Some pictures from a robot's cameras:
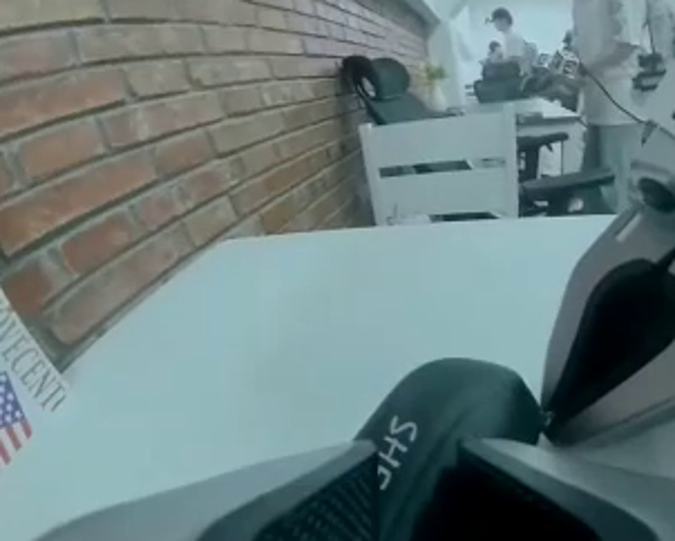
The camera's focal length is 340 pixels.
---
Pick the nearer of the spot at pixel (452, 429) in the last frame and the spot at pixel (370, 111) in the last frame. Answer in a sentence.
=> Measured from the camera, the closer of the spot at pixel (452, 429) in the last frame and the spot at pixel (370, 111) in the last frame is the spot at pixel (452, 429) in the last frame.
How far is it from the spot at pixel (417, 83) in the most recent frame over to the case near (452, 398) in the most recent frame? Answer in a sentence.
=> The direct distance between the spot at pixel (417, 83) in the most recent frame and the case near (452, 398) in the most recent frame works out to 209.5 centimeters.
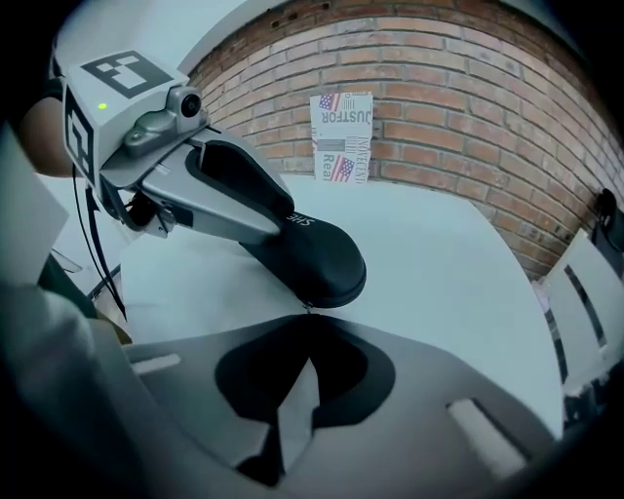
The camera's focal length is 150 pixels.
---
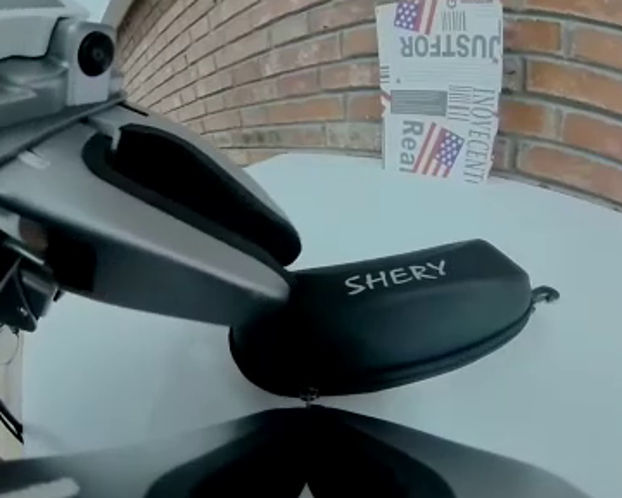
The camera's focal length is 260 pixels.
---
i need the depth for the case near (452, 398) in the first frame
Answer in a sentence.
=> The case near (452, 398) in the first frame lies at roughly 11.6 centimeters from the camera.
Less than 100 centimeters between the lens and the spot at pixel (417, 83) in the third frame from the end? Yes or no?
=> No
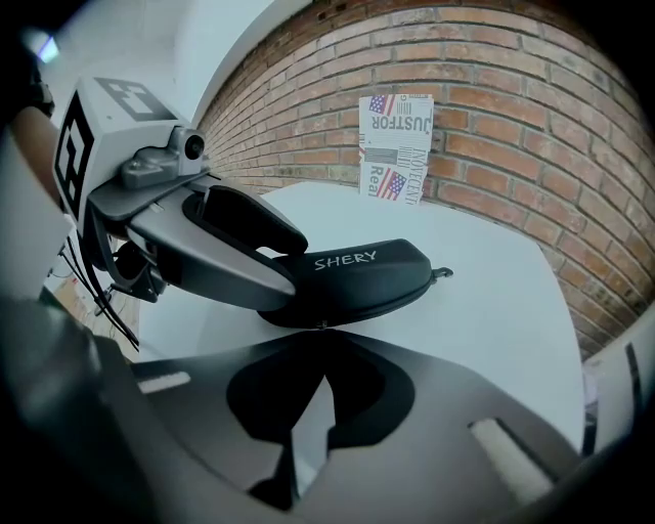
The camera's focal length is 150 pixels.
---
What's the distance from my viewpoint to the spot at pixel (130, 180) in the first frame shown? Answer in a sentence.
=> The camera sees the spot at pixel (130, 180) in the first frame shown at a depth of 43.5 centimeters.
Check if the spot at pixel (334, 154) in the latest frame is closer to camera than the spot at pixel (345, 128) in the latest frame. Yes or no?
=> No
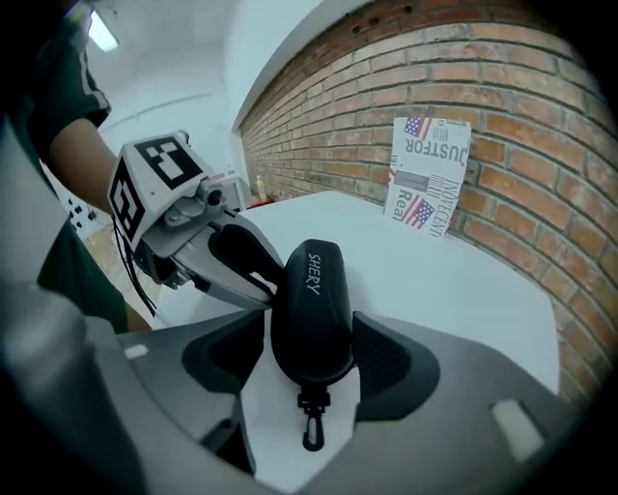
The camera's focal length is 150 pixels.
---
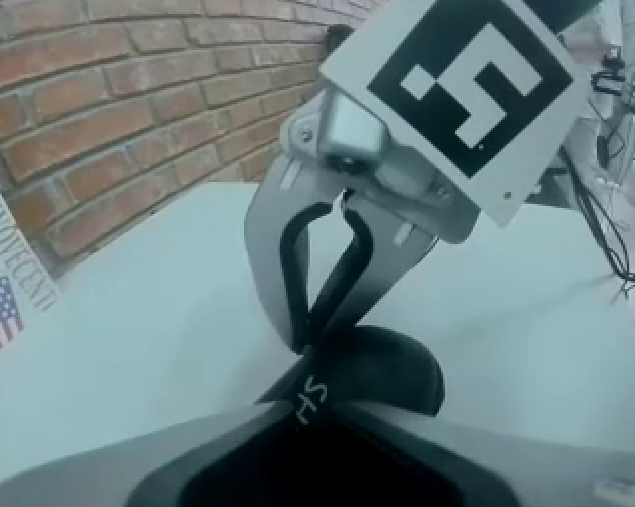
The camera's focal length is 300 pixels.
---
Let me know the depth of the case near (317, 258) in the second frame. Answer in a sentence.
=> From where the picture was taken, the case near (317, 258) in the second frame is about 10.0 centimeters away.
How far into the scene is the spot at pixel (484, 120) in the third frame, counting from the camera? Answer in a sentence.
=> The depth at the spot at pixel (484, 120) in the third frame is 30.2 centimeters.
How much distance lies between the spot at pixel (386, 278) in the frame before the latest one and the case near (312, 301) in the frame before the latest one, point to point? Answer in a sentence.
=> From the spot at pixel (386, 278) in the frame before the latest one to the case near (312, 301) in the frame before the latest one it is 15.8 centimeters.
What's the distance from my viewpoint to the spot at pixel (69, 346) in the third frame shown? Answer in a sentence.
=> The spot at pixel (69, 346) in the third frame shown is at a depth of 17.5 centimeters.
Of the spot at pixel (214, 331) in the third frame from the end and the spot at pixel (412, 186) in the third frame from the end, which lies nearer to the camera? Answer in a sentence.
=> Depth-wise, of the spot at pixel (214, 331) in the third frame from the end and the spot at pixel (412, 186) in the third frame from the end, the nearer is the spot at pixel (214, 331) in the third frame from the end.
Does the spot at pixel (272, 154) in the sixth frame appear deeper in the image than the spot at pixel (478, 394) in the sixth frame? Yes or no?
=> Yes
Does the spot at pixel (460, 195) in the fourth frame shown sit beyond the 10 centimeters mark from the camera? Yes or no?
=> Yes
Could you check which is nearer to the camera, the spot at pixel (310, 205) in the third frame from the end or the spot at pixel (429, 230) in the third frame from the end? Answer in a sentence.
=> Between the spot at pixel (310, 205) in the third frame from the end and the spot at pixel (429, 230) in the third frame from the end, the one more in the foreground is the spot at pixel (429, 230) in the third frame from the end.
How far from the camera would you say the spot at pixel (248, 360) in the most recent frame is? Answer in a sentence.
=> The camera's distance to the spot at pixel (248, 360) in the most recent frame comes out to 21.0 centimeters.
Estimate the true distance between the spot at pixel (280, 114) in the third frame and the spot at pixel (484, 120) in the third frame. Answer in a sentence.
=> The actual distance between the spot at pixel (280, 114) in the third frame and the spot at pixel (484, 120) in the third frame is close to 46.3 centimeters.
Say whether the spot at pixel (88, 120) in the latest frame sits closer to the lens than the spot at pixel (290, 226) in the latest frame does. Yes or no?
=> No
